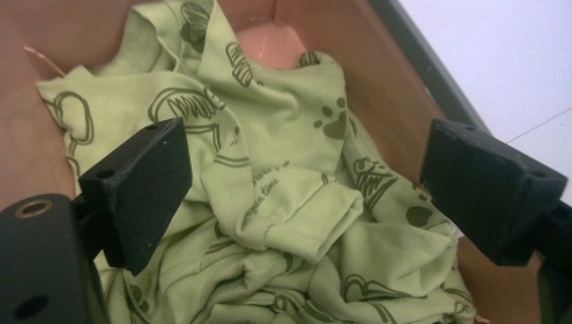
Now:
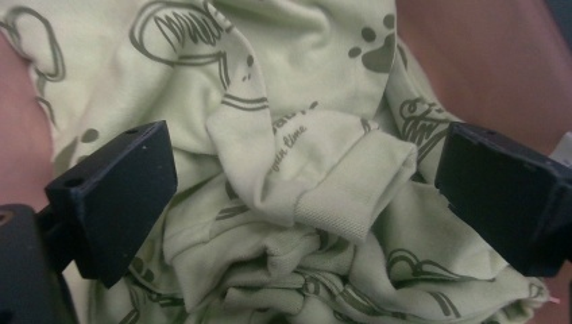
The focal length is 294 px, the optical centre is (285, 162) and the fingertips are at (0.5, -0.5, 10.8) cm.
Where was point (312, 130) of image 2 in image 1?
[283, 181]
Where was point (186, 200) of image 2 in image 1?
[181, 241]
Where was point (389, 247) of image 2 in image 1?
[344, 274]
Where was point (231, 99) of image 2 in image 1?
[221, 158]
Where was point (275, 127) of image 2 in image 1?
[255, 180]
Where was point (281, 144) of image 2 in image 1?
[259, 193]
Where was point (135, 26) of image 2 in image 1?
[153, 105]
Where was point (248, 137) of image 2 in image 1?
[234, 187]
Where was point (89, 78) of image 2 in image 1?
[111, 143]
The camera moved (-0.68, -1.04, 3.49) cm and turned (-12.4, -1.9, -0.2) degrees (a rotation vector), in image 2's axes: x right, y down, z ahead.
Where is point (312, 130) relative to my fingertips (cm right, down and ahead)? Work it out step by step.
Same point in image 1: (283, 181)
Lens distortion: small
With the camera's turn undone = (283, 181) rotated by (12.4, 1.9, 0.2) degrees = (293, 117)
Shift in x = 293 - 312 = -19 px
Pixels from centre = 293 - 285 = 8 px
Depth = (focal length * move right - pixels from centre * move ahead) / shift = (294 * (-0.68) - 8 * 3.49) / (-19) = (-199.92 - 27.92) / (-19) = -227.84 / (-19) = 12.0 cm
Right of the camera = (x - centre x) * depth / focal length = (312 - 285) * 12.0 / 294 = 1.1 cm
Down from the camera = (y - centre y) * depth / focal length = (130 - 162) * 12.0 / 294 = -1.3 cm
Offset = (right, down, depth) - fingertips = (1.1, -1.3, 12.0) - (0.5, -0.5, 10.8) = (0.6, -0.8, 1.2) cm
Would the fingertips close on that exact spot? maybe
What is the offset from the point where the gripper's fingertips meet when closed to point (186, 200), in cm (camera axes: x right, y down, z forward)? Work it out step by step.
Same point in image 1: (181, 241)
Lens distortion: small
With the camera's turn undone = (181, 241) rotated by (12.4, 1.9, 0.2) degrees = (195, 175)
Shift in y = 175 - 200 = -25 px
Pixels from centre = 175 - 162 = 13 px
Depth = (focal length * move down - pixels from centre * move ahead) / shift = (294 * (-1.04) - 13 * 3.49) / (-25) = (-305.76 - 45.37) / (-25) = -351.13 / (-25) = 14.0 cm
Right of the camera = (x - centre x) * depth / focal length = (186 - 285) * 14.0 / 294 = -4.7 cm
Down from the camera = (y - centre y) * depth / focal length = (200 - 162) * 14.0 / 294 = 1.8 cm
Offset = (right, down, depth) - fingertips = (-4.7, 1.8, 14.0) - (0.5, -0.5, 10.8) = (-5.2, 2.3, 3.2) cm
Would the fingertips close on that exact spot? no
